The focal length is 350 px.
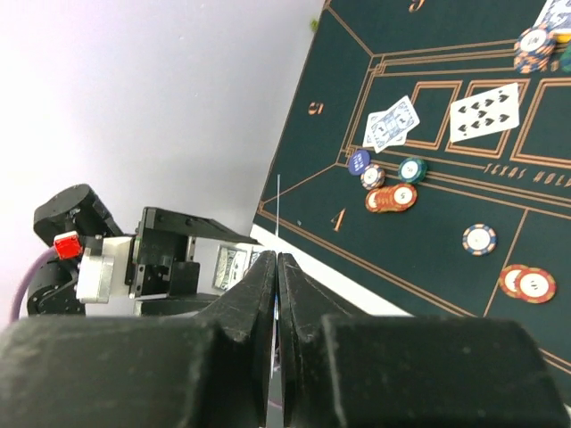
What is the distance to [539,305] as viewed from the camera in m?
0.398

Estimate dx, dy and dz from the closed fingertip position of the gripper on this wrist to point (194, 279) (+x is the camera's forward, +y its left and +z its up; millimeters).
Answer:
(281, 107, -63)

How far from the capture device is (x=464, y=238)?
471 millimetres

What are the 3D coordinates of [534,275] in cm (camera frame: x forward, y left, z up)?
(40.2, -29.1, -7.2)

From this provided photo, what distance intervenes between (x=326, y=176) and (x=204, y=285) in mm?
343

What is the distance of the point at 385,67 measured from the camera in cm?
64.4

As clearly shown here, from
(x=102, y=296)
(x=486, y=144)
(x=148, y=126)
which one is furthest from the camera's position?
(x=148, y=126)

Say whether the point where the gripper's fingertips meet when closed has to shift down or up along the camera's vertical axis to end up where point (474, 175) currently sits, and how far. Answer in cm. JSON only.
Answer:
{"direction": "up", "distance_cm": 7.1}

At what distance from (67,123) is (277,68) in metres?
0.481

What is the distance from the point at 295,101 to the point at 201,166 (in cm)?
27.4

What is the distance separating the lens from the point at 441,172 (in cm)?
52.2

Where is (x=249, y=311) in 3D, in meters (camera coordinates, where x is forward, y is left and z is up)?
(0.081, 0.008, -0.023)

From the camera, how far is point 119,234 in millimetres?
423

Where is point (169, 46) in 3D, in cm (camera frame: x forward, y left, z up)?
(71.1, 23.4, 33.9)

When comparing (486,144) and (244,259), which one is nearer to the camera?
(244,259)

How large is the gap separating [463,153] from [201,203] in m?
0.571

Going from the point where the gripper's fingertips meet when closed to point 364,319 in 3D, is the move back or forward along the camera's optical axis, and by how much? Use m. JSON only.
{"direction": "back", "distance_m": 0.116}

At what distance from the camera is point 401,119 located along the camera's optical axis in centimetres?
59.4

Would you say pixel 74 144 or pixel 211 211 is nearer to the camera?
pixel 74 144

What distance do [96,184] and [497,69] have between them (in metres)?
0.721

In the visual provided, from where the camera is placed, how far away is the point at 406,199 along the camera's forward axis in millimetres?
548

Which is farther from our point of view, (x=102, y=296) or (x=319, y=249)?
(x=319, y=249)

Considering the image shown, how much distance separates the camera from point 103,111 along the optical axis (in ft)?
2.209

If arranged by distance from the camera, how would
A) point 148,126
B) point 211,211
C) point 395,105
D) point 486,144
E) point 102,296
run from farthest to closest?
1. point 211,211
2. point 148,126
3. point 395,105
4. point 486,144
5. point 102,296

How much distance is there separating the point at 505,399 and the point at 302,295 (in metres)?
0.066

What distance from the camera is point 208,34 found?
748 millimetres

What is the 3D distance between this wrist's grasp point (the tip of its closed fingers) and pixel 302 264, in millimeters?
578
